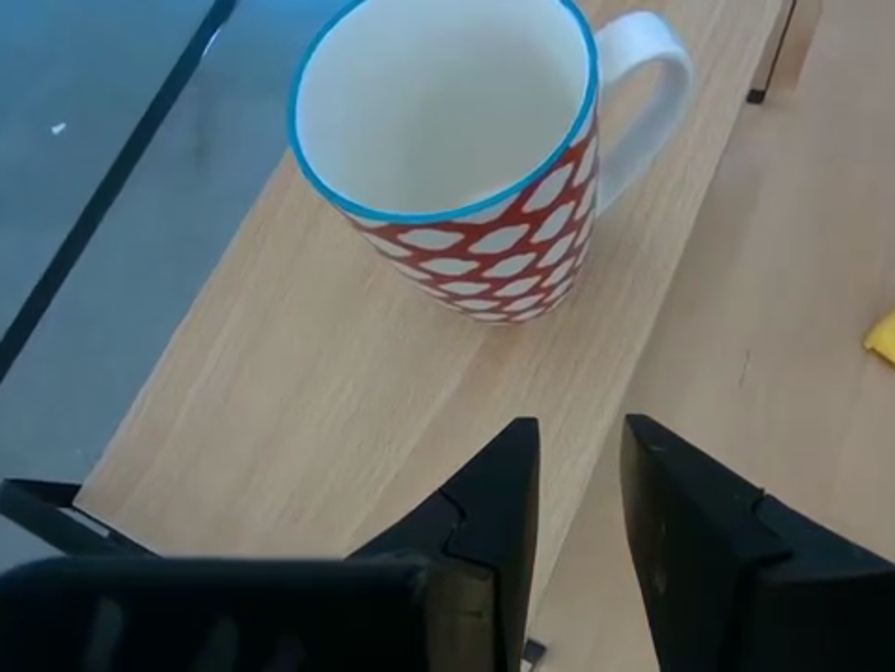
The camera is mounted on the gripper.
Scanning the picture right to left like Arabic text, which would you reach first, the red-and-white patterned mug @ (x=448, y=86) or the handle @ (x=638, y=40)?

the handle

Does the right half of the photo contain less or more of the handle @ (x=638, y=40) than the left half?

more

